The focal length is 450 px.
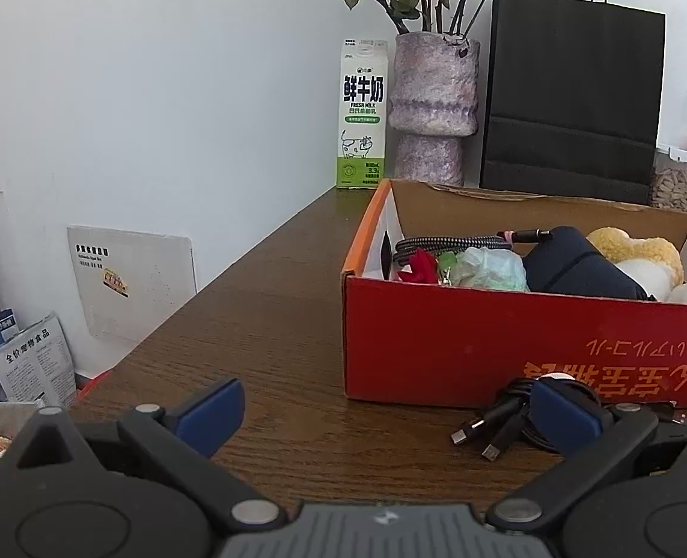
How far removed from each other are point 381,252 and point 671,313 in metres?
0.180

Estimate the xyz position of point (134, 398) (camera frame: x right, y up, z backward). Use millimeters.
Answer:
(-118, -66, -226)

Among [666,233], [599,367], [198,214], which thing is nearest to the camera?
[599,367]

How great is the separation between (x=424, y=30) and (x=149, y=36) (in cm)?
58.4

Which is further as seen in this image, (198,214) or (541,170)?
(198,214)

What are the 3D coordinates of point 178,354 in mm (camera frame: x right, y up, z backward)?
(-104, -47, -268)

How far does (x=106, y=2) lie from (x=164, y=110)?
0.326 m

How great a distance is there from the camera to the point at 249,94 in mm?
767

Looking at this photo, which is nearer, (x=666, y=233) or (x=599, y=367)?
(x=599, y=367)

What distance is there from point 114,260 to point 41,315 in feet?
1.597

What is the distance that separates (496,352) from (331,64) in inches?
25.83

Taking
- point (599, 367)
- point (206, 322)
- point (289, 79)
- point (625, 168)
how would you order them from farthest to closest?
point (289, 79), point (625, 168), point (206, 322), point (599, 367)

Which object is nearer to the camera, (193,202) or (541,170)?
(541,170)

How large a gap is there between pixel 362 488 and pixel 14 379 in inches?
50.01

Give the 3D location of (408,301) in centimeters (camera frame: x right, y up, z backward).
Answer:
(2.8, -1.0, -19.5)

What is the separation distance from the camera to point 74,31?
2.656 ft

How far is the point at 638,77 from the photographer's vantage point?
48.0 centimetres

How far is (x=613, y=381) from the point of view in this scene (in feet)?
0.642

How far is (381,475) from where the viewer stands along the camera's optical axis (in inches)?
7.23

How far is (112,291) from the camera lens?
105.6 cm

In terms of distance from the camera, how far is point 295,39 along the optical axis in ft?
2.317

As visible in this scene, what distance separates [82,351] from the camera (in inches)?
47.55

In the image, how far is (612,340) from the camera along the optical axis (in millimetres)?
185
